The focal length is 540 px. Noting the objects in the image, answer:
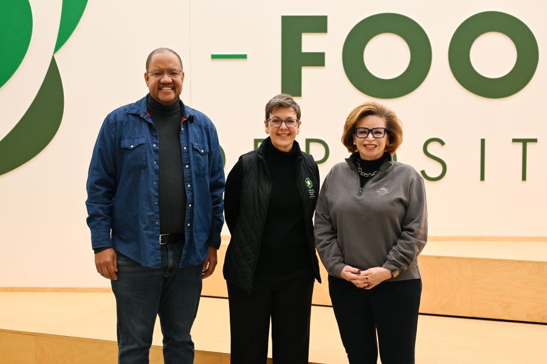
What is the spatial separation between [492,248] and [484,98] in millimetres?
1119

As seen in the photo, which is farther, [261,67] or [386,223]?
[261,67]

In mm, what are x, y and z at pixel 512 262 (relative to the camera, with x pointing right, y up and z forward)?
(1454, -488, 3311)

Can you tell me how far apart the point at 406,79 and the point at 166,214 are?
8.18 ft

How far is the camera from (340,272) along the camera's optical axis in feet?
7.00

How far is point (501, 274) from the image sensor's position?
3328 mm

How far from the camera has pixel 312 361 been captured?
278cm

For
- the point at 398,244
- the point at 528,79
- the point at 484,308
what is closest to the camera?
the point at 398,244

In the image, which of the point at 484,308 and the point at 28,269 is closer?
the point at 484,308

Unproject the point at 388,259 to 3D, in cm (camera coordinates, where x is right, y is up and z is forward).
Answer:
(44, -30, 209)

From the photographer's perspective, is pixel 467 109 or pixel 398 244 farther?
pixel 467 109

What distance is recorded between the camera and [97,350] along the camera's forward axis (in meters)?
3.10

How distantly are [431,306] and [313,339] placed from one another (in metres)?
0.88

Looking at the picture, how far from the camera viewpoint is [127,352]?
223 cm

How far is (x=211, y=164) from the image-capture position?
2424 mm

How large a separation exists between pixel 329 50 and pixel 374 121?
203cm

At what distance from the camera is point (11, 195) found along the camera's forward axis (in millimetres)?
4234

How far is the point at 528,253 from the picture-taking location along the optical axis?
11.6 feet

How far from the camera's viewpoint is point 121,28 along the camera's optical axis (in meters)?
4.18

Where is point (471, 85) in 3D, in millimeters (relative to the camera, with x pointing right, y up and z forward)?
(1464, 709, 4020)

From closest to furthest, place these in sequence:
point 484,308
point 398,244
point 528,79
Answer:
point 398,244
point 484,308
point 528,79

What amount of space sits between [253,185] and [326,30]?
2.17m

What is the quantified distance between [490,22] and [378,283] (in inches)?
108
